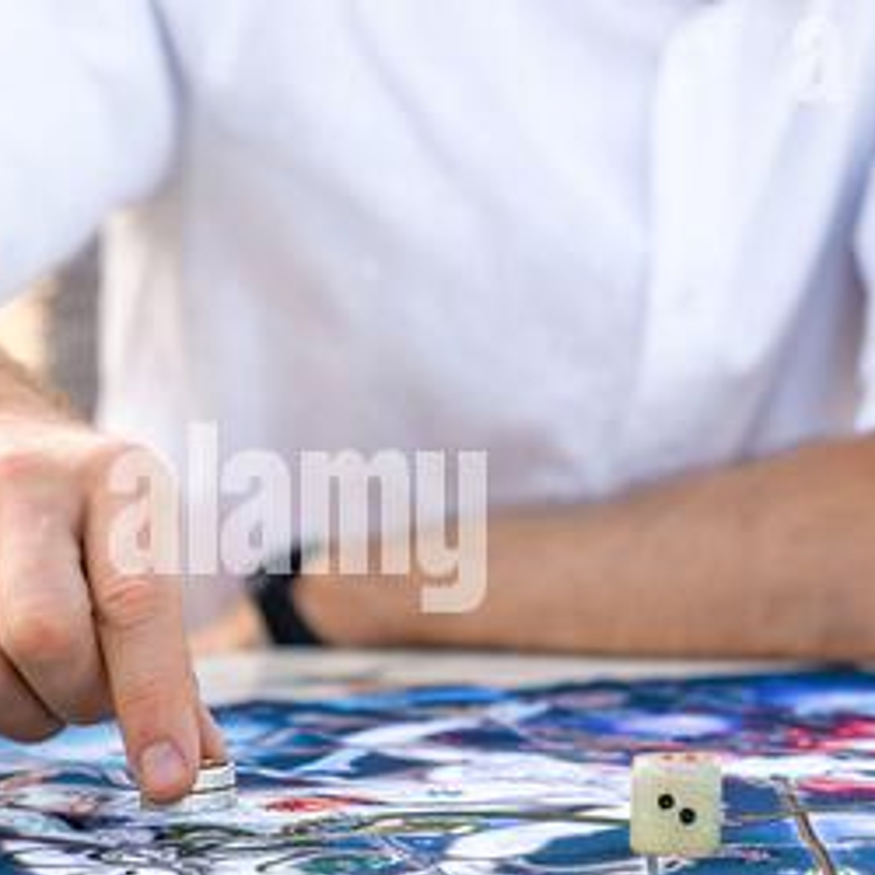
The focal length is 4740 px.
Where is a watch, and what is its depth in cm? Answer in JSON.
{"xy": [281, 603], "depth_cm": 141.6}
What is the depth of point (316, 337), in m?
1.574
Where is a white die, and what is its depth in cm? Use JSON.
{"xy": [677, 803], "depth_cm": 96.9}
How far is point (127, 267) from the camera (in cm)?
165.1
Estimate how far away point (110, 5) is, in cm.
153.9
